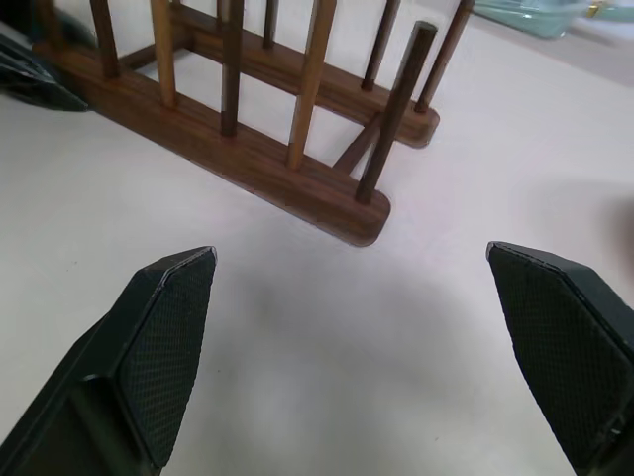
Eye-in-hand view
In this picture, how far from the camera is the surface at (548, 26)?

Roughly 449mm from the viewpoint.

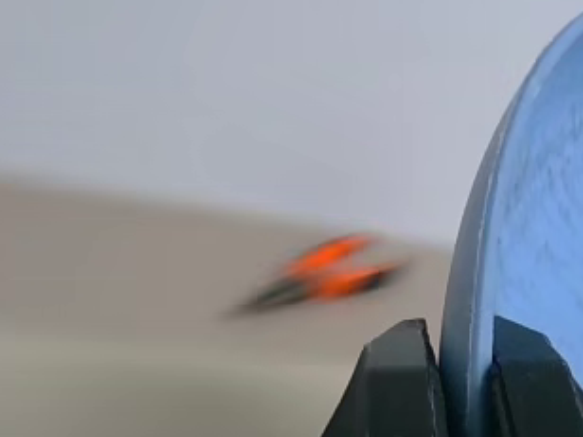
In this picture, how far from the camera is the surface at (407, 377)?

Roughly 75mm from the viewpoint.

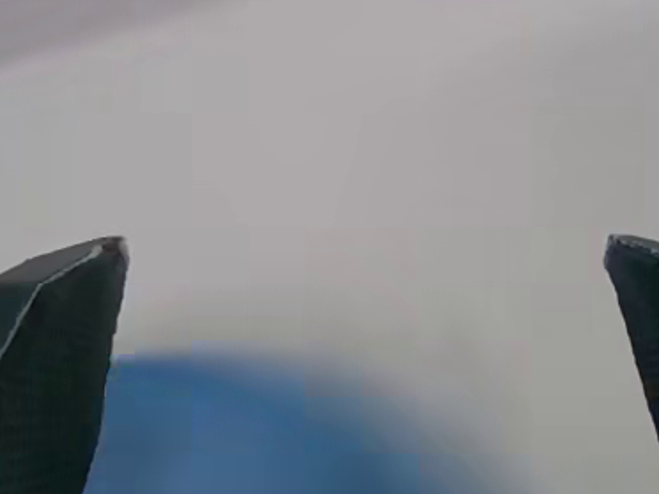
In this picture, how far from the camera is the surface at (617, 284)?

Roughly 102mm from the viewpoint.

